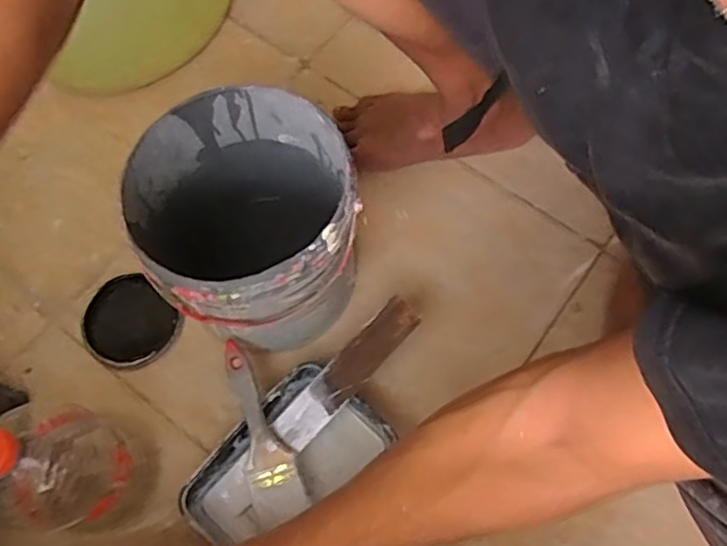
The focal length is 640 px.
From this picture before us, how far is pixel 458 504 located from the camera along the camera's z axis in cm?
36.0

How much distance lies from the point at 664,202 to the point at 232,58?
0.567m

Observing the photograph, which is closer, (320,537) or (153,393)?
(320,537)

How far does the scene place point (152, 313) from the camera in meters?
0.635

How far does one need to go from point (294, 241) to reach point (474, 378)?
21.6 cm

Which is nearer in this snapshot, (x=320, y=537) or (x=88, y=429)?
(x=320, y=537)

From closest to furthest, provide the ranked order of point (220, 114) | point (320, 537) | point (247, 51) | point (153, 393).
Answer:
point (320, 537) → point (220, 114) → point (153, 393) → point (247, 51)

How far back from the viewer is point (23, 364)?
632 millimetres

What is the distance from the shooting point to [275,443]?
22.06 inches

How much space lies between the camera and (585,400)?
1.033 feet

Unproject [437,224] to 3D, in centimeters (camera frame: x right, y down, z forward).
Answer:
(7.8, -5.1, 67.6)

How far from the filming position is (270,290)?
0.471 metres

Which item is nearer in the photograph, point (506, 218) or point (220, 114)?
point (220, 114)

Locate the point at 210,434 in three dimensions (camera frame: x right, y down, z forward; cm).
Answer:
(-14.6, 15.4, 61.0)

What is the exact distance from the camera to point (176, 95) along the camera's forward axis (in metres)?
0.747

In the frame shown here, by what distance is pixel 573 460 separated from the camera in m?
0.325

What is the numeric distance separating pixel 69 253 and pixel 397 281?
13.53 inches

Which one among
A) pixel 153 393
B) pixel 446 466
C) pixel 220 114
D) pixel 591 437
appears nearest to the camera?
pixel 591 437

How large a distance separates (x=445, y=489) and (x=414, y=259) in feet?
1.082

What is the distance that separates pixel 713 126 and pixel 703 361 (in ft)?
0.331

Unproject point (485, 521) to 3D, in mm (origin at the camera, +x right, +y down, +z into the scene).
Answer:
(68, 138, 356)

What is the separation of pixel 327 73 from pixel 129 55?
0.224 meters

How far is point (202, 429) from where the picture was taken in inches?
24.05
